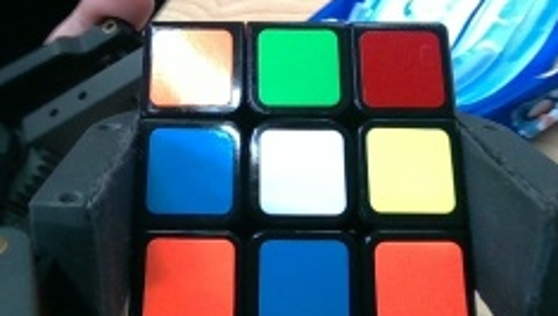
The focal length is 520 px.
### From the camera, how far is the spot at <262, 196>? [mm]
around 86 millimetres

### From the camera, how far is the spot at <143, 207>? [mm]
around 85 millimetres

### From the camera, how far is the spot at <267, 119>? [mm]
around 89 millimetres

### From the camera, how far is the spot at <89, 238>? [mm]
around 64 millimetres

### From the camera, how far is the spot at <222, 177>? [mm]
around 86 millimetres

### From the camera, how far is the spot at <117, 79>? [mm]
around 149 millimetres

### Can you measure the spot at <267, 119> to the spot at <262, 196>? [mm]
around 13 millimetres

### dist the spot at <105, 222> to the spot at <117, 79>? [mm]
around 90 millimetres

